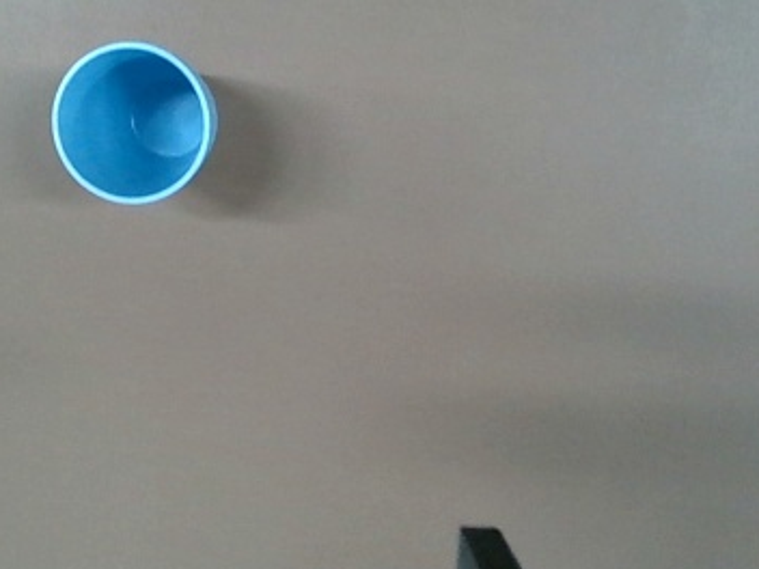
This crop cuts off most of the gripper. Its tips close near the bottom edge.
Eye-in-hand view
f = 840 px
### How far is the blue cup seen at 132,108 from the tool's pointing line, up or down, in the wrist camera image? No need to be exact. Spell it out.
Ten centimetres up.

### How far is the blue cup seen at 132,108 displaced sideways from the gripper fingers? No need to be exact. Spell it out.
Seven centimetres to the left.

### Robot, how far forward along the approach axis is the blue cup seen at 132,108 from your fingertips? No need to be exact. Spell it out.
Thirty-six centimetres.

